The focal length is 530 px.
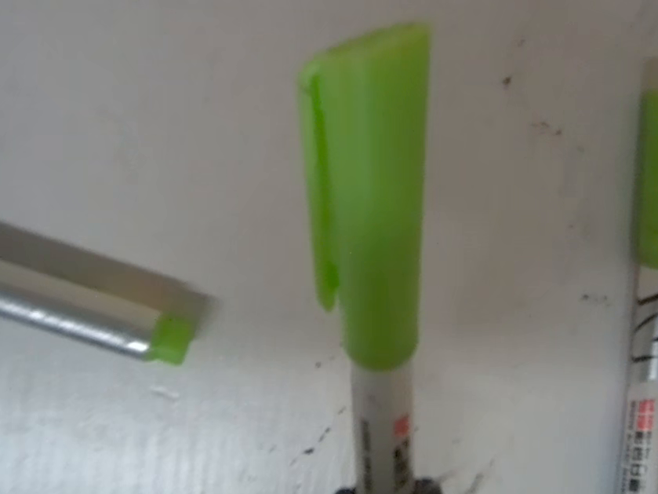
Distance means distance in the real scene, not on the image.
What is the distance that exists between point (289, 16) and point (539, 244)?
0.079m

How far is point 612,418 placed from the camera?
0.465ft

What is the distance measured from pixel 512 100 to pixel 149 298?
0.095 meters

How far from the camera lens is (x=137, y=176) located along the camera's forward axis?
0.387 ft

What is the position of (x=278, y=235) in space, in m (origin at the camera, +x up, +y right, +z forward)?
(0.003, -0.011, 0.124)

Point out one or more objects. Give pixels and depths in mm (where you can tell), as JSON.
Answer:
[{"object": "green cap", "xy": [368, 199]}, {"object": "held pen", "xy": [376, 436], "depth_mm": 80}]

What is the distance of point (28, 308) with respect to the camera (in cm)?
11.8

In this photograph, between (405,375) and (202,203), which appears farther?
(202,203)

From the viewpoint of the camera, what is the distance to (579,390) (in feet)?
0.455

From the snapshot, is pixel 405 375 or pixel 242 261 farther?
pixel 242 261

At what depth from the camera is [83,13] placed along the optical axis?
11.1 centimetres

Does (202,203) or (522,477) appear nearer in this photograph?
(202,203)

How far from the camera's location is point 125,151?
117mm

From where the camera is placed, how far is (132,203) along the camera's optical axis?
119mm

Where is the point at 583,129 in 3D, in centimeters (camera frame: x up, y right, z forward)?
(2.8, 6.4, 12.4)

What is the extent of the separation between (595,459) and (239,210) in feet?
0.380

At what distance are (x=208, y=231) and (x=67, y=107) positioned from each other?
0.037 metres

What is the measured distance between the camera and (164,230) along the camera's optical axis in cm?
12.1
